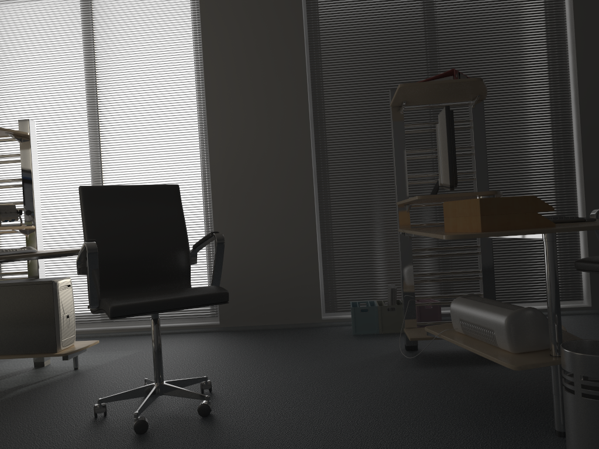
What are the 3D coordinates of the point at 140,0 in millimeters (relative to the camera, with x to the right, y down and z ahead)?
(-1273, -1792, 4144)

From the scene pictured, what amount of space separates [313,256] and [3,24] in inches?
125

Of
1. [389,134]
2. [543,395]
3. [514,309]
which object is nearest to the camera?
[514,309]

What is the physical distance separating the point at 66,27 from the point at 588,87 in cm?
408

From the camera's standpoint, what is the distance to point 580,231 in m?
3.94

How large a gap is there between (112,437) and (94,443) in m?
0.07

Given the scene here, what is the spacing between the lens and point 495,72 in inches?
155

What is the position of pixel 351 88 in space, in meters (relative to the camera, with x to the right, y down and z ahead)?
(0.41, -1.06, 4.03)

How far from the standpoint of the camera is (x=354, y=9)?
13.2ft

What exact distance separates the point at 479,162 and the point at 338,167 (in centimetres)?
124

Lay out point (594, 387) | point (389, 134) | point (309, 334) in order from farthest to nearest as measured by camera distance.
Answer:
point (389, 134) > point (309, 334) > point (594, 387)

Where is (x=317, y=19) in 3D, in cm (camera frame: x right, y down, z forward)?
(14, -161, 405)

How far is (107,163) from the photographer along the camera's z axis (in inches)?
164

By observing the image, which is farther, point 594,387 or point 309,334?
point 309,334

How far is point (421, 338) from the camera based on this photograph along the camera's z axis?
9.29 ft

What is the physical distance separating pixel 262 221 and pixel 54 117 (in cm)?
199

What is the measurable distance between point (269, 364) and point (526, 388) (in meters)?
1.37

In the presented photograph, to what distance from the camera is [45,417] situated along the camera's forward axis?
2332 mm

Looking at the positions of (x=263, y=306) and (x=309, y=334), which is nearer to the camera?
(x=309, y=334)

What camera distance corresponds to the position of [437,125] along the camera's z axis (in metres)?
2.49

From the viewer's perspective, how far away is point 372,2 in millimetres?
4013

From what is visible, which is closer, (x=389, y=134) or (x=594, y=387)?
(x=594, y=387)

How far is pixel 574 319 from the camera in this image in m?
3.68
